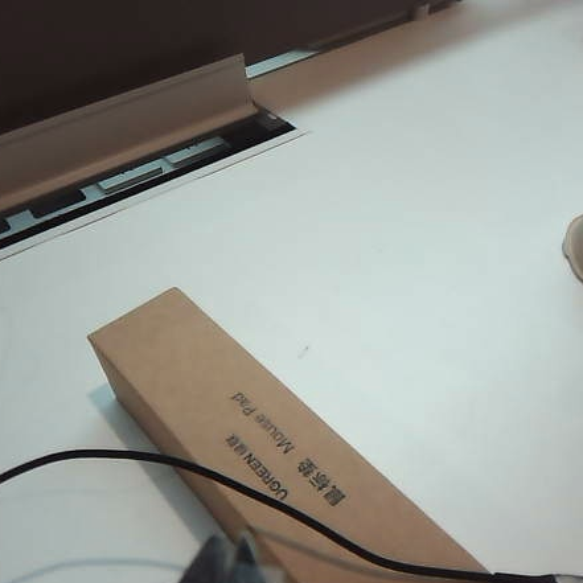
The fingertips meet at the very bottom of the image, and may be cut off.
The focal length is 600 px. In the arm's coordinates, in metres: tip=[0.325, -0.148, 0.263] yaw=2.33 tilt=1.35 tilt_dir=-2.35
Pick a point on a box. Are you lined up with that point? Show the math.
Box: at (291, 464)
Where the gripper would land if lowered straight down: below the image
Error right in the image ~ -0.010 m
Error up in the image ~ 0.129 m
Image right, in the arm's axes = (cos(yaw), sin(yaw)) = (cos(2.33), sin(2.33)) = (-0.688, 0.725)
Image up, in the arm's axes = (-sin(yaw), cos(yaw)) = (-0.725, -0.688)
Move = error right * image right + error up * image up = -0.010 * (-0.688, 0.725) + 0.129 * (-0.725, -0.688) = (-0.087, -0.096) m
New position = tip + move = (0.325, -0.148) + (-0.087, -0.096) = (0.238, -0.244) m
Distance to move = sqrt((-0.087)**2 + (-0.096)**2) = 0.130 m
Lined up (within 0.02 m)? 0.130 >= 0.02, so no
